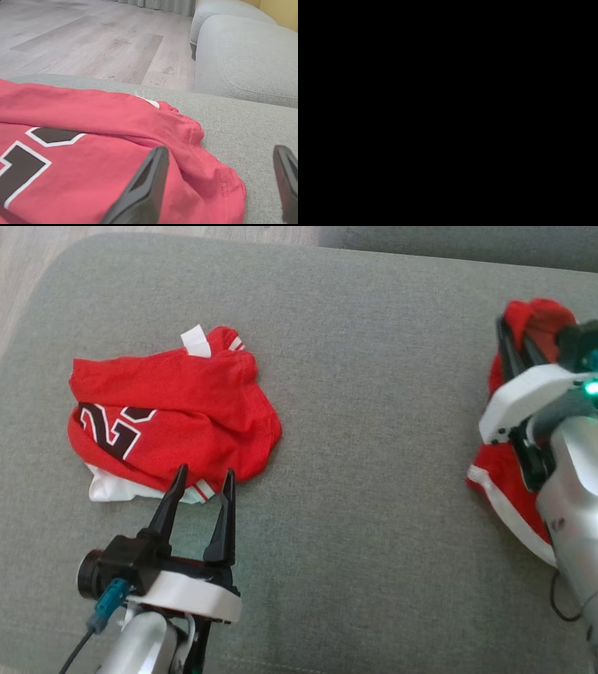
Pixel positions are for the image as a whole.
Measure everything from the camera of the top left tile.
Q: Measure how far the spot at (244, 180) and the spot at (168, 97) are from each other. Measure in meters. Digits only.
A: 0.202
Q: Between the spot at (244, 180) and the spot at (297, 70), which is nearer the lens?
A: spot at (244, 180)
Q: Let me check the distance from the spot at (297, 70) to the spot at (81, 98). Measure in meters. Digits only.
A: 0.602
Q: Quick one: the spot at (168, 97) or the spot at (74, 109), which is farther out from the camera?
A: spot at (168, 97)
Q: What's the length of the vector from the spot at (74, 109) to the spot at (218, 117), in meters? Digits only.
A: 0.190
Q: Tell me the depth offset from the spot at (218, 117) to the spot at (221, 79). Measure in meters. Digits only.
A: 0.303
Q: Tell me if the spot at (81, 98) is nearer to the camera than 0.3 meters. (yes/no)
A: yes
